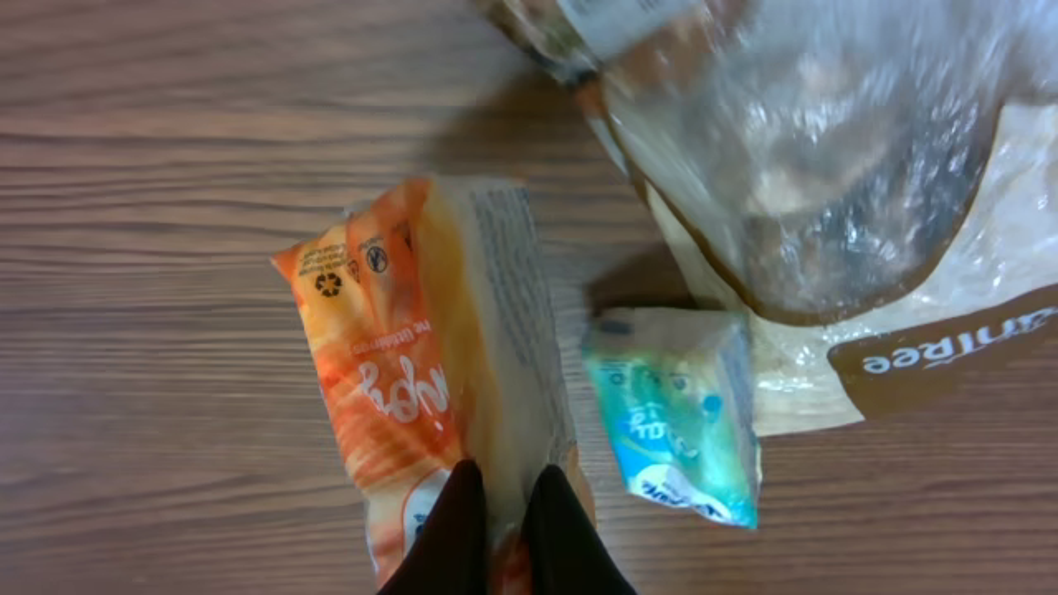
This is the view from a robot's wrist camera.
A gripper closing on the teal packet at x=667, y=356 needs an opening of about 4.9 centimetres.
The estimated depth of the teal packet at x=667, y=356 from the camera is 16.2 centimetres.
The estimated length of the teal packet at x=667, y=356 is 6.9 centimetres.
